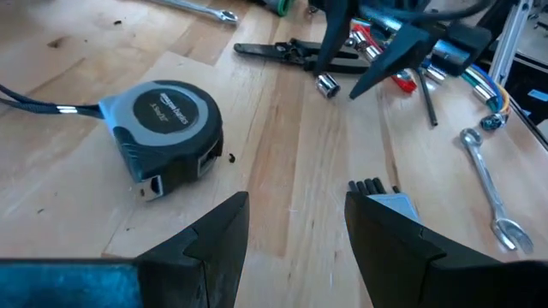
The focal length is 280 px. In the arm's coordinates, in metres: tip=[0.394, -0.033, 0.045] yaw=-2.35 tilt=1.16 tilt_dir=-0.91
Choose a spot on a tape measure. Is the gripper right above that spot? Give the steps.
Tape measure: pixel (163, 115)
Where the gripper would land: (266, 262)
Gap right in the picture ≈ -0.069 m
Gap up in the picture ≈ 0.057 m
Picture right, in the arm's axes = (cos(yaw), sin(yaw)) = (cos(-2.35), sin(-2.35)) = (-0.703, -0.711)
Picture up, in the arm's axes = (-sin(yaw), cos(yaw)) = (0.711, -0.703)
Move = gap right × picture right + gap up × picture up = -0.069 × (-0.703, -0.711) + 0.057 × (0.711, -0.703) = (0.089, 0.009) m
Target = tip + move = (0.394, -0.033) + (0.089, 0.009) = (0.483, -0.024) m
Length of the move = √(0.089² + 0.009²) = 0.089 m
Lined up (within 0.02 m)? 0.089 ≥ 0.02, so no
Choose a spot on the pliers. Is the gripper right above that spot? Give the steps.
Pliers: pixel (295, 52)
Where the gripper would land: (266, 262)
Gap right in the picture ≈ 0.022 m
Gap up in the picture ≈ 0.227 m
Picture right, in the arm's axes = (cos(yaw), sin(yaw)) = (cos(-2.35), sin(-2.35)) = (-0.703, -0.711)
Picture up, in the arm's axes = (-sin(yaw), cos(yaw)) = (0.711, -0.703)
Move = gap right × picture right + gap up × picture up = 0.022 × (-0.703, -0.711) + 0.227 × (0.711, -0.703) = (0.146, -0.175) m
Target = tip + move = (0.394, -0.033) + (0.146, -0.175) = (0.540, -0.208) m
Length of the move = √(0.146² + (-0.175)²) = 0.228 m
Lined up (within 0.02 m)? 0.228 ≥ 0.02, so no
